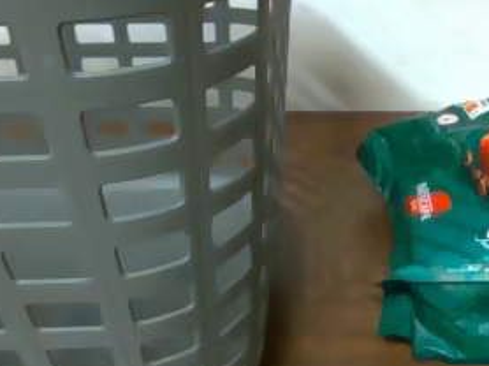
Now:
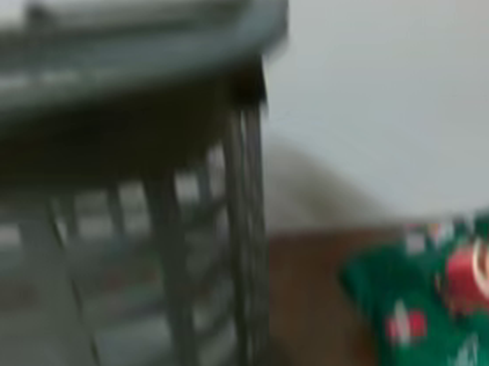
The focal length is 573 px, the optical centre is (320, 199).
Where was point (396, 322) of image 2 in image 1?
[418, 197]
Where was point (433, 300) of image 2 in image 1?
[462, 177]
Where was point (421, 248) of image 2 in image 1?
[454, 123]
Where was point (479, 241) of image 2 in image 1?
out of view
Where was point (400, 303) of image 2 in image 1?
[424, 181]
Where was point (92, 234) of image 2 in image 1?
out of view
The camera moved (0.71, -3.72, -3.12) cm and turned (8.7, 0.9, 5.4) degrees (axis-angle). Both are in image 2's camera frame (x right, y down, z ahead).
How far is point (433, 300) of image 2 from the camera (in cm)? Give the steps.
Same point in image 1: (462, 177)
Lens distortion: small
With the camera's turn undone = (462, 177) rotated by (-8.7, -0.9, -5.4) degrees = (454, 251)
Parallax in y = 251 - 300 = -49 px
Pixels from centre = 251 - 199 = 52 px
Depth = (focal length × move down - pixels from centre × move ahead) / parallax = (573 × (-3.72) - 52 × (-3.12)) / (-49) = (-2131.56 - (-162.24)) / (-49) = -1969.32 / (-49) = 40.2 cm
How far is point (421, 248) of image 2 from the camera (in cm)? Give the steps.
Same point in image 1: (454, 123)
Lens distortion: small
With the camera's turn undone = (454, 123) rotated by (-8.7, -0.9, -5.4) degrees = (440, 199)
Parallax in y = 199 - 248 = -49 px
Pixels from centre = 199 - 199 = 0 px
Depth = (focal length × move down - pixels from centre × move ahead) / parallax = (573 × (-3.72) - 0 × (-3.12)) / (-49) = (-2131.56 - 0) / (-49) = -2131.56 / (-49) = 43.5 cm
